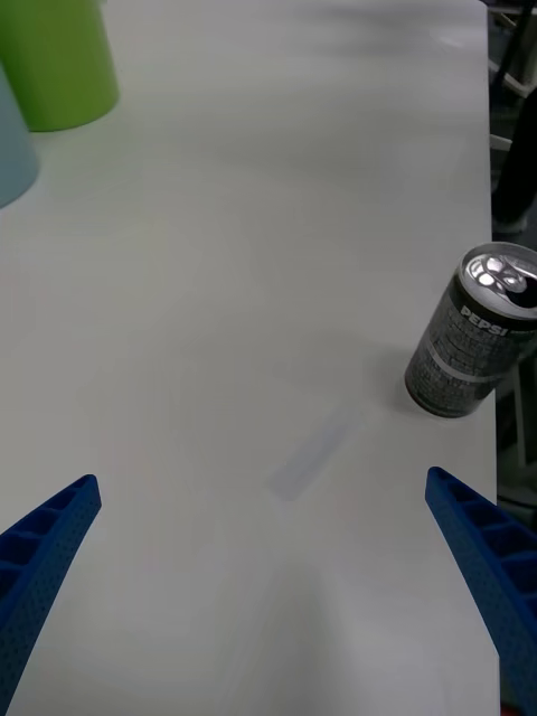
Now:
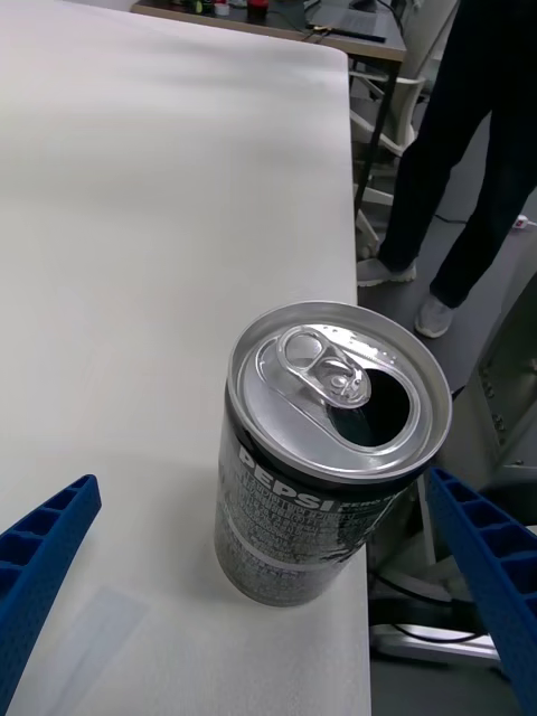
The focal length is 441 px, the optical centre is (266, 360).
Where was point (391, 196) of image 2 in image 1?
[509, 141]
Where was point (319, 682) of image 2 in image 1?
[468, 453]
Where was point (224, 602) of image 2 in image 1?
[413, 412]
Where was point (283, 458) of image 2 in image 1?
[489, 308]
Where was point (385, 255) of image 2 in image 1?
[495, 206]
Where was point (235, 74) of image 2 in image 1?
[382, 41]
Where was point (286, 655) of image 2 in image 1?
[449, 439]
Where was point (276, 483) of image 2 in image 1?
[481, 321]
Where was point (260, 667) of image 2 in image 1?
[435, 442]
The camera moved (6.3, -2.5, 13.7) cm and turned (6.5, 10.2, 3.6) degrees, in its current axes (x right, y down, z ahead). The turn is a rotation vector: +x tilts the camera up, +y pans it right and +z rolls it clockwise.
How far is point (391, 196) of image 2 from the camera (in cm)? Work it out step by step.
Match in image 1: (509, 141)
Lens distortion: small
Corrected for the turn = (509, 141) rotated by (-6.5, -10.2, -3.6) degrees = (396, 203)
Parallax in y = 203 − 196 = 7 px, too small to triangulate
Depth ≈ 187.9 cm
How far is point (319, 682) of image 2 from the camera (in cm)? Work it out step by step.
Match in image 1: (468, 453)
Lens distortion: small
Corrected for the turn = (468, 453) rotated by (-6.5, -10.2, -3.6) degrees = (390, 489)
Parallax in y = 489 − 682 = -193 px
Pixels from centre = 489 − 360 = 129 px
Depth = (focal length × move down − pixels from centre × move ahead) ÷ parallax = (441 × (-2.5) − 129 × 13.7) ÷ (-193) = (-1102.5 − 1767.3) ÷ (-193) = -2869.8 ÷ (-193) = 14.9 cm
